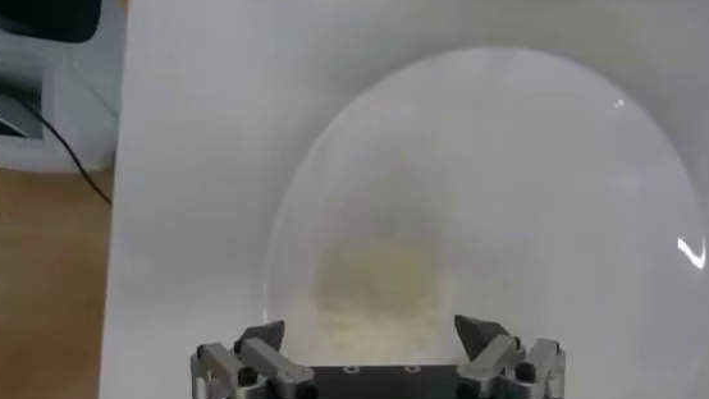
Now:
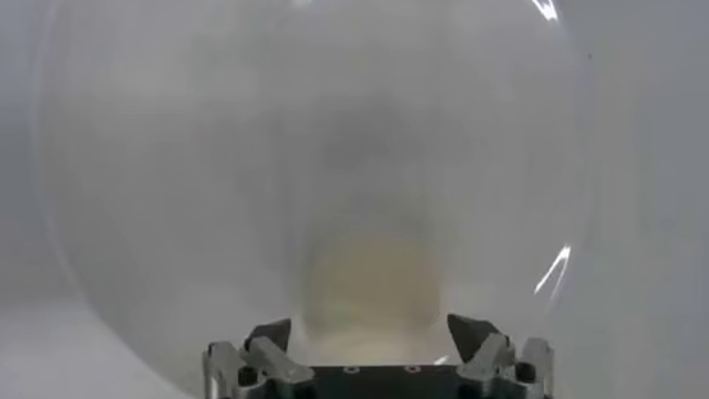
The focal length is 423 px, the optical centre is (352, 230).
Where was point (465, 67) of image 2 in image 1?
[598, 232]
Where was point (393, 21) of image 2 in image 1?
[544, 189]
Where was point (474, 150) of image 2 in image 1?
[593, 304]
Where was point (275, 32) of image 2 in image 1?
[448, 190]
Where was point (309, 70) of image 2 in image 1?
[467, 223]
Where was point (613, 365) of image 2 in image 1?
out of view
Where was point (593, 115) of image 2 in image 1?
out of view
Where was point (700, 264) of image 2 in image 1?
out of view
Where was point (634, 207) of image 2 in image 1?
out of view
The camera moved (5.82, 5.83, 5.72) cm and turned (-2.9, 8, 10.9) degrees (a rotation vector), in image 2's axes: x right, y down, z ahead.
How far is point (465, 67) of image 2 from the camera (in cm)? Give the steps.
Match in image 1: (598, 232)
Lens distortion: small
With the camera's turn undone = (598, 232) rotated by (2.9, -8, -10.9) degrees = (520, 173)
Disparity in y = 173 − 67 = 106 px
Pixels from centre = 173 − 230 = -57 px
Depth = (focal length × move down − pixels from centre × move ahead) ÷ disparity = (423 × 5.83 − (-57) × 5.72) ÷ 106 = (2466.09 − (-326.04)) ÷ 106 = 2792.13 ÷ 106 = 26.3 cm
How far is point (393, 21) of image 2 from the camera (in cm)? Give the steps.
Match in image 1: (544, 189)
Lens distortion: small
With the camera's turn undone = (544, 189) rotated by (2.9, -8, -10.9) degrees = (466, 141)
Disparity in y = 141 − 21 = 120 px
Pixels from centre = 141 − 230 = -89 px
Depth = (focal length × move down − pixels from centre × move ahead) ÷ disparity = (423 × 5.83 − (-89) × 5.72) ÷ 120 = (2466.09 − (-509.08)) ÷ 120 = 2975.17 ÷ 120 = 24.8 cm
